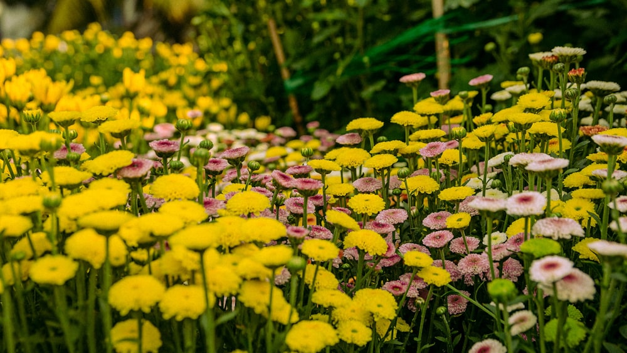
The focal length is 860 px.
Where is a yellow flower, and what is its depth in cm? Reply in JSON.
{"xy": [135, 293], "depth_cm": 59.5}
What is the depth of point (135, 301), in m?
0.592
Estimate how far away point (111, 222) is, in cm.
58.6
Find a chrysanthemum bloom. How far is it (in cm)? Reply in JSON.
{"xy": [572, 287], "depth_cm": 62.2}
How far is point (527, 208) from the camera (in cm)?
65.8
